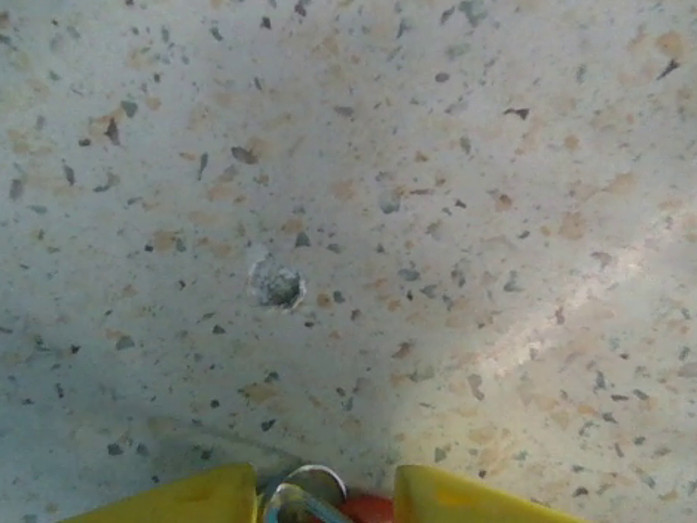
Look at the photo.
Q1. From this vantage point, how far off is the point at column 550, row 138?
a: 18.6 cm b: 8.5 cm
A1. b

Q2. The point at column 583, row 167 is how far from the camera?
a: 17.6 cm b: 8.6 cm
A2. b

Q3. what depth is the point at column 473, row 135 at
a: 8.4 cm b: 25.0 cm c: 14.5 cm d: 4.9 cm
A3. a

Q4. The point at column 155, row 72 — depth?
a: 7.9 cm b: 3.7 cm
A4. a

